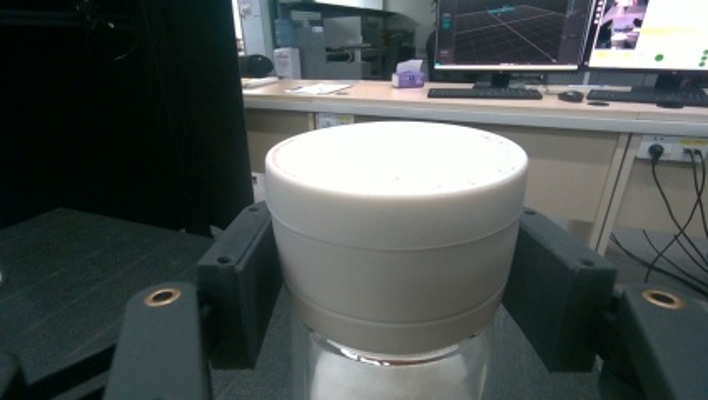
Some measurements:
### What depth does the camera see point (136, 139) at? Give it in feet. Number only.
4.5

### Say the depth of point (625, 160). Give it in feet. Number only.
3.9

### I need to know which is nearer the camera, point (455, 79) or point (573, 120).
point (573, 120)

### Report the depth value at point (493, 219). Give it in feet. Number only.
0.2

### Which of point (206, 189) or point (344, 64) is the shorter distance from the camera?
point (206, 189)

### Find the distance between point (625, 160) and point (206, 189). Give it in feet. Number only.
5.1

